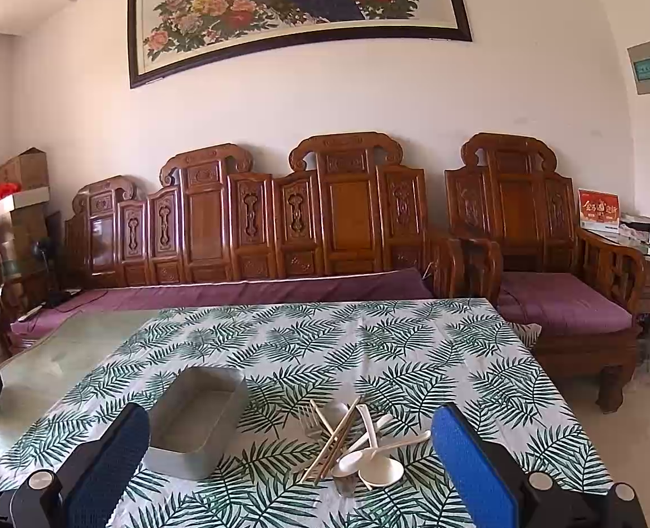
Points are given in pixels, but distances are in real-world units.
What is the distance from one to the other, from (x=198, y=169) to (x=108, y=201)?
62.8 cm

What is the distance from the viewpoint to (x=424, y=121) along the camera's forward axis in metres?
1.523

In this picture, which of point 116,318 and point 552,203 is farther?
point 552,203

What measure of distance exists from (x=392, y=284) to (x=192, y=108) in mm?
1340

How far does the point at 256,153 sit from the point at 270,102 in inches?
10.80

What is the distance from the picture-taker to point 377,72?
1.491m

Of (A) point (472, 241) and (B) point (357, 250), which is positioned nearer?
(A) point (472, 241)

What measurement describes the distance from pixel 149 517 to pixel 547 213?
182.4 cm

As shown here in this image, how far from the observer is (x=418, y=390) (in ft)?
1.793

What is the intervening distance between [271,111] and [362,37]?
0.596 m

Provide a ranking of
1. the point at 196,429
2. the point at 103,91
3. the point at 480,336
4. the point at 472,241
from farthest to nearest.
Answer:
the point at 103,91 → the point at 472,241 → the point at 480,336 → the point at 196,429

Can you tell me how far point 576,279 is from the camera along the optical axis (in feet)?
4.247

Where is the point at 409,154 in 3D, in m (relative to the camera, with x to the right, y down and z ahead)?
(0.406, -0.525, 1.571)

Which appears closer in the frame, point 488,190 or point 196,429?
point 196,429

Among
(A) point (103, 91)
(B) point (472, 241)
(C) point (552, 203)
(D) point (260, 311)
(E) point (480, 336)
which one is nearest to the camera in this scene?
(E) point (480, 336)

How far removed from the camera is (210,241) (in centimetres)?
166.5

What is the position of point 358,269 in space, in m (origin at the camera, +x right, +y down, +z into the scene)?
(0.154, 0.023, 1.578)

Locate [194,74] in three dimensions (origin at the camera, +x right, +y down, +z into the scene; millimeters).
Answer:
(-655, -1042, 1568)

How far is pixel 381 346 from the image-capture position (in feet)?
2.319

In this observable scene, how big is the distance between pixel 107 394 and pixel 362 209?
1278 mm

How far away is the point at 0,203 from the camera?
1390 millimetres

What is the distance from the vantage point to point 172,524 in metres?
0.295

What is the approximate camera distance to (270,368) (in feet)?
2.122
